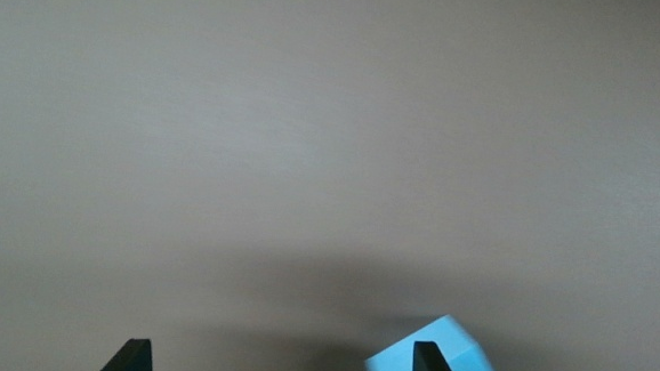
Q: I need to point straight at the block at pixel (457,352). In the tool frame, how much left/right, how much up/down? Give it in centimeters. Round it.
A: right 10 cm, down 5 cm
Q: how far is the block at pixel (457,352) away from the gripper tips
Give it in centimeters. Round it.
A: 16 cm
